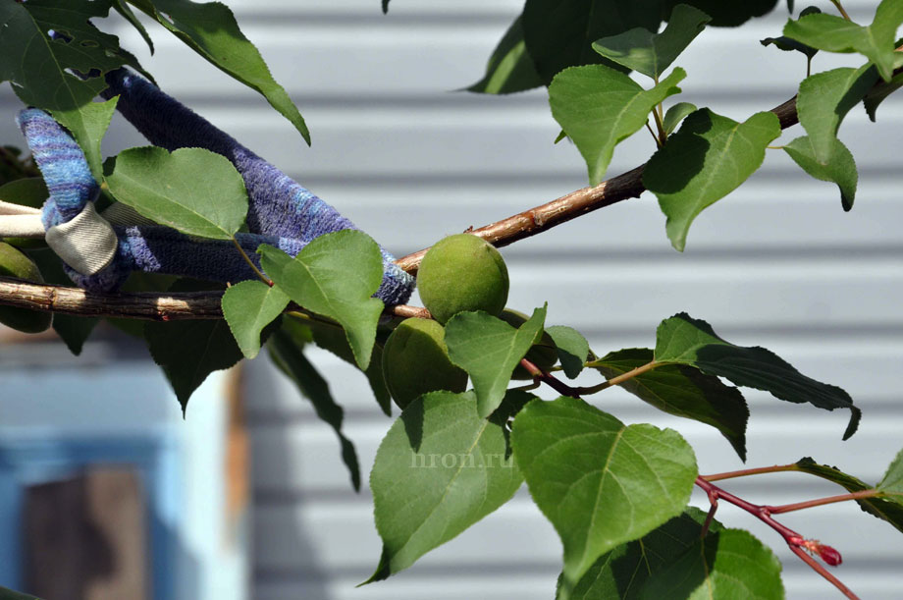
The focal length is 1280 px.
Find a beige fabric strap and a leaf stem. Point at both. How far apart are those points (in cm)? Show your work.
Beige fabric strap: pixel (83, 242), depth ≈ 53.2 cm
Leaf stem: pixel (822, 501), depth ≈ 50.2 cm
Difference across the image ≈ 31.4 cm
Depth difference = 53.2 − 50.2 = 3.0 cm
Straight-line distance = √(difference across the image² + depth difference²) = √(31.4² + 3.0²) = 31.5 cm
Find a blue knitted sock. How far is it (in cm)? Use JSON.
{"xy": [172, 244], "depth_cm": 55.3}
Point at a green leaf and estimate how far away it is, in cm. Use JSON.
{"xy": [746, 365], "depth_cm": 50.9}
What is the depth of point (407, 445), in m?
0.482
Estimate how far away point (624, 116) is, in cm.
47.6
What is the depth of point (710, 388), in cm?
53.1
